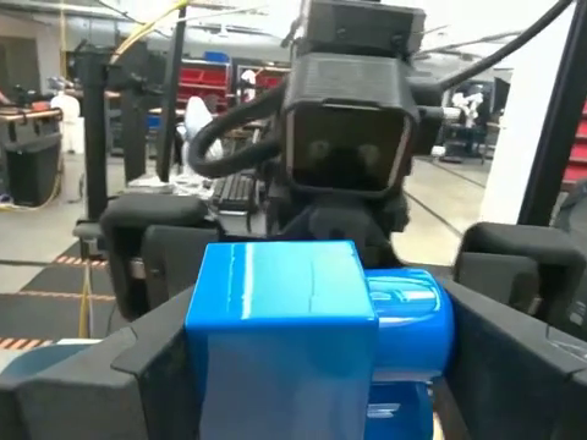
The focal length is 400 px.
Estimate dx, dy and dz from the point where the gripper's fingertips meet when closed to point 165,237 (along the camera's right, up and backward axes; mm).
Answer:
(-56, 14, -35)

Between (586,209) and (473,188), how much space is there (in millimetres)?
3959

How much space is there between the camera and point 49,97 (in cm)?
453.1

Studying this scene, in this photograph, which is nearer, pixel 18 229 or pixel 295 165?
pixel 295 165

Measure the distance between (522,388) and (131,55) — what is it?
1078mm

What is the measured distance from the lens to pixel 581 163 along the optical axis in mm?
4069

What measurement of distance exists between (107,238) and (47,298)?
273.5cm

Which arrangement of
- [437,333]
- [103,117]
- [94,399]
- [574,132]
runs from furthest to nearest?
[103,117], [574,132], [437,333], [94,399]

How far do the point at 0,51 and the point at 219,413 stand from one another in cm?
580.3

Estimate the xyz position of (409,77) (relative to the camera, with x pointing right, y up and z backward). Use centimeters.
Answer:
(4.4, 5.4, -15.2)

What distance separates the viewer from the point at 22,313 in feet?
7.415

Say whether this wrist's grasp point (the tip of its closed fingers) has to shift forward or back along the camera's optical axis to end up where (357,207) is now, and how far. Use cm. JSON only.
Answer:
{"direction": "forward", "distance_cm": 5.7}

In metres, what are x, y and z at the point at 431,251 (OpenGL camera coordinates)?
(1.220, -0.277, -3.521)

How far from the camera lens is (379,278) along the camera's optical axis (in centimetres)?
9.5

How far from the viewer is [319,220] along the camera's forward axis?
165 mm

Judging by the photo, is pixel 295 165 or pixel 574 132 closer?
pixel 295 165

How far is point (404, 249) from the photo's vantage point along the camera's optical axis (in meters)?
3.506

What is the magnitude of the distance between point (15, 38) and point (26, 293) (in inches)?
137.92

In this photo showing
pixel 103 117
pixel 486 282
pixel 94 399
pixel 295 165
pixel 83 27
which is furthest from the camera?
pixel 83 27

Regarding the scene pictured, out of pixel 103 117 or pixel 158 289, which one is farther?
pixel 103 117

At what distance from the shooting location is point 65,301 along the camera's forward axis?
2406 millimetres

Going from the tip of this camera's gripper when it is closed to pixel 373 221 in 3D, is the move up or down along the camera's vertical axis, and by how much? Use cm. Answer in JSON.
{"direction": "up", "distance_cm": 1.9}

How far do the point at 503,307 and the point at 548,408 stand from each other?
2.6cm

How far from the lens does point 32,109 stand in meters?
4.179

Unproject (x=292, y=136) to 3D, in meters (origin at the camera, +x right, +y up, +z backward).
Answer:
(0.000, 0.032, -0.150)

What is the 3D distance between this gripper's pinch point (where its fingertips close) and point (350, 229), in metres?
0.059

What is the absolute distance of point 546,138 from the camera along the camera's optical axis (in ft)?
1.749
